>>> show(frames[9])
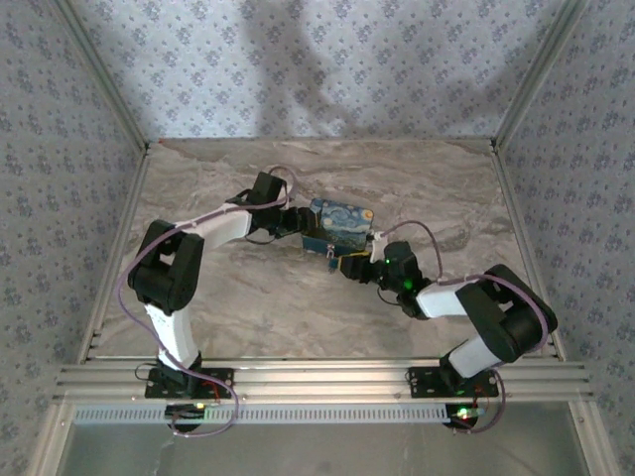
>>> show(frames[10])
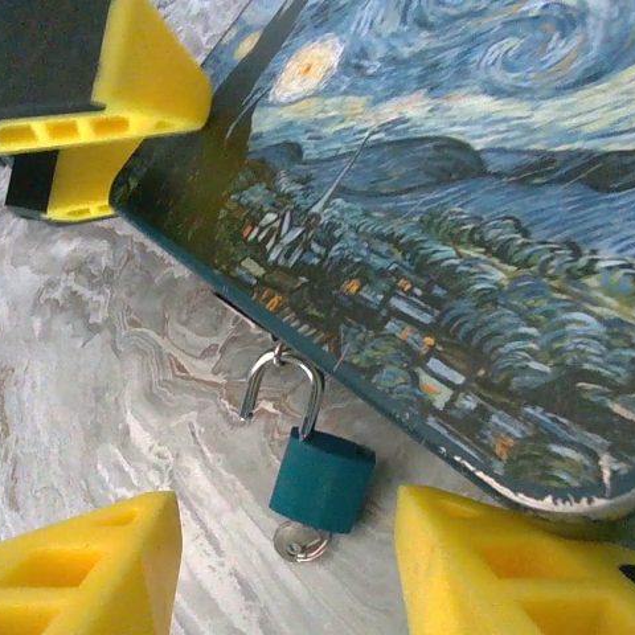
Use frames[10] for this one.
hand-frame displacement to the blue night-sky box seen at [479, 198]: 1.2 inches to the right, 2.1 inches up, 0.6 inches forward
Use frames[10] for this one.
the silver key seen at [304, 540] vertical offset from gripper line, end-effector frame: 2.2 inches down
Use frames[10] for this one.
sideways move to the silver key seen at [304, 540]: 0.2 inches to the right
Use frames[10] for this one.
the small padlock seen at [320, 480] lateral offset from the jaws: 0.3 inches to the right
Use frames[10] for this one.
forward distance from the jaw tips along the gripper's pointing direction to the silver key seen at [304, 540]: 1.6 inches
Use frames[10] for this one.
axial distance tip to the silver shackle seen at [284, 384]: 3.6 inches
